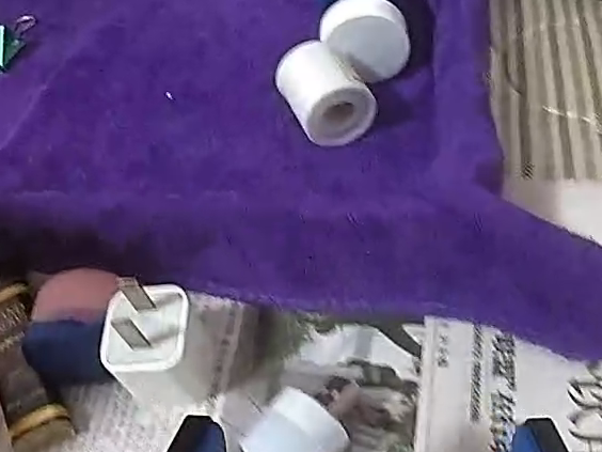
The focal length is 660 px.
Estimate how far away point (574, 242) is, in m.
0.18
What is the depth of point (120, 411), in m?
0.20
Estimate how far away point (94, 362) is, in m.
0.20
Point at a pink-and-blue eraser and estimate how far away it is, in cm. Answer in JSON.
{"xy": [65, 324], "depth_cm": 19.3}
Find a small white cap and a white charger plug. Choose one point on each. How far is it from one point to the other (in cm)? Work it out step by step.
Small white cap: at (296, 436), depth ≈ 16.8 cm
White charger plug: at (146, 341), depth ≈ 18.1 cm
Difference in the image plane ≈ 5.1 cm
Depth difference = 18.1 - 16.8 = 1.3 cm
Distance = √(difference in the image plane² + depth difference²) = √(5.1² + 1.3²) = 5.3 cm
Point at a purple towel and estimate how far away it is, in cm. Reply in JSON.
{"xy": [184, 147], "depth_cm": 25.9}
